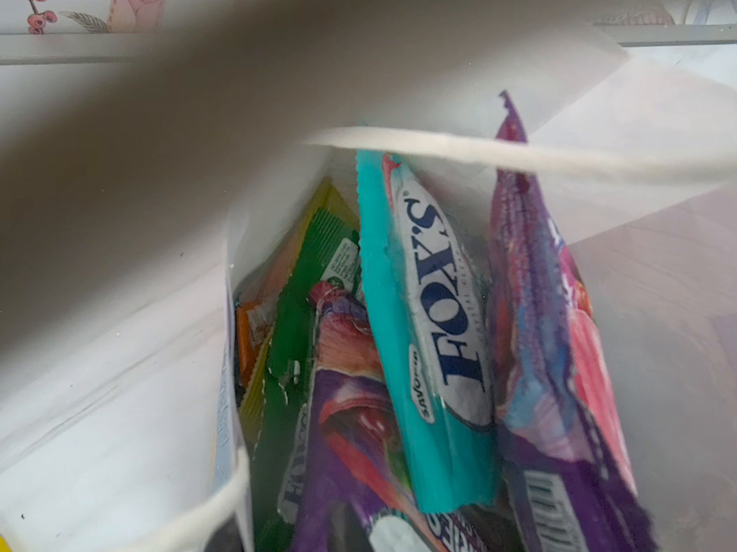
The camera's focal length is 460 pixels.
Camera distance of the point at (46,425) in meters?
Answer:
0.274
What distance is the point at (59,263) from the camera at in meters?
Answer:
0.303
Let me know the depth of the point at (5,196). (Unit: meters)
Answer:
0.302
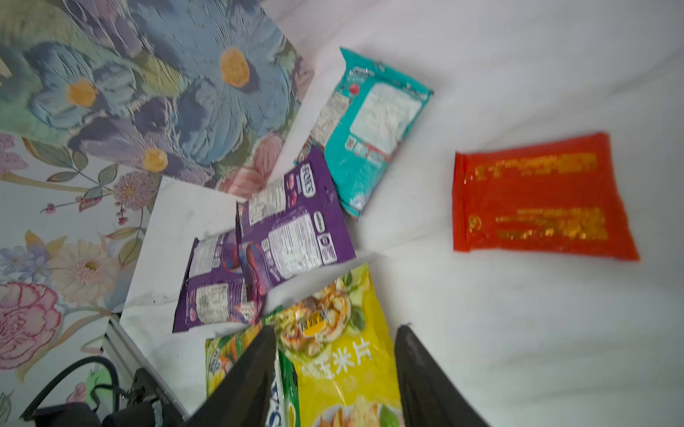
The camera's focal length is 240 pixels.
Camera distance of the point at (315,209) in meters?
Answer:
0.272
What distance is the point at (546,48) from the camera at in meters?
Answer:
0.210
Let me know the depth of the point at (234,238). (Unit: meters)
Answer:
0.357
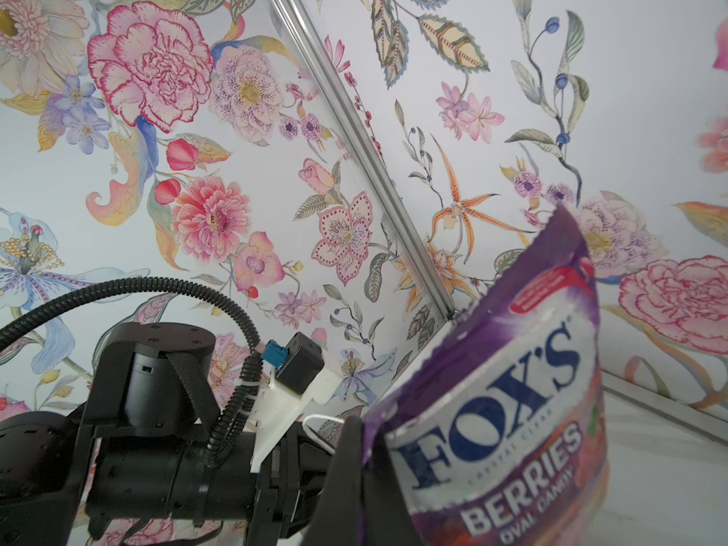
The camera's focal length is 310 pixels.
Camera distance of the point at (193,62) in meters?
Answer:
0.445
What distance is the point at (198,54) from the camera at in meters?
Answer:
0.446
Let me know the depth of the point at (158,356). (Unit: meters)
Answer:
0.206
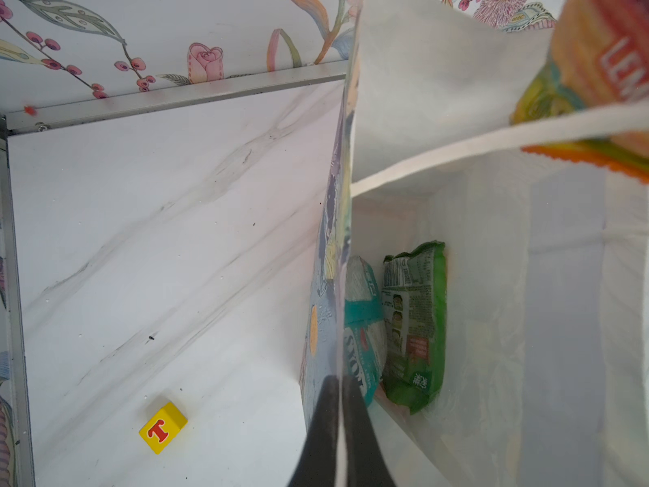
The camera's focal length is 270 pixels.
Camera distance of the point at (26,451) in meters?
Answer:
0.299
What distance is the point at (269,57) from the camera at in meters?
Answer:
0.385
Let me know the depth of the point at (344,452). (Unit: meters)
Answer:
0.067
